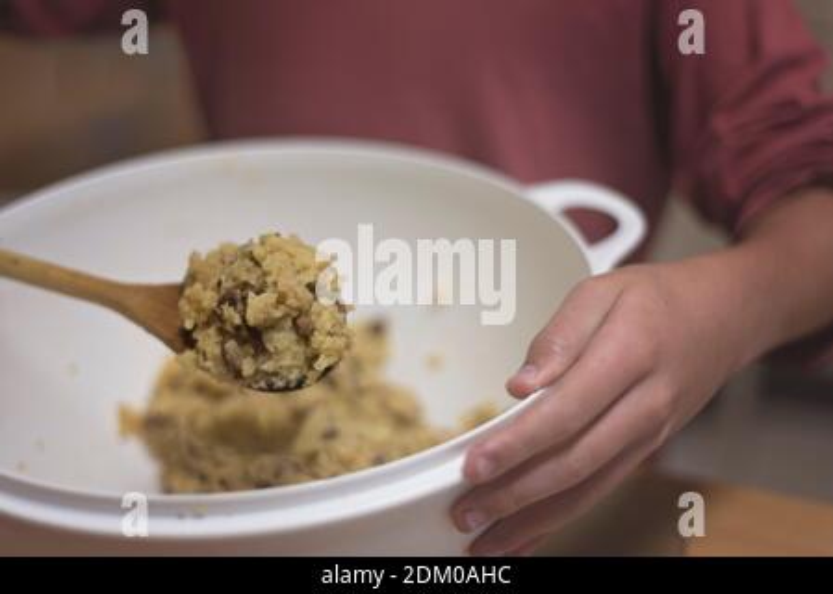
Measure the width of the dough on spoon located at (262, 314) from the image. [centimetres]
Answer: 5.8
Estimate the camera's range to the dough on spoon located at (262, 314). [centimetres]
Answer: 49.6
